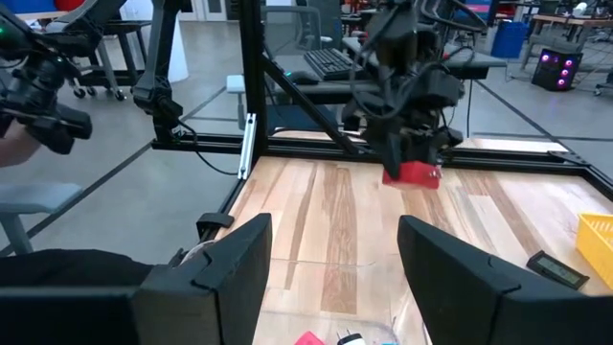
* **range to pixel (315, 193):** 2.1 feet.
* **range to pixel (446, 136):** 1.4 feet.
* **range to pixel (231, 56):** 16.9 feet.
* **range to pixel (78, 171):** 7.8 feet.
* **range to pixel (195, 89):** 13.3 feet.
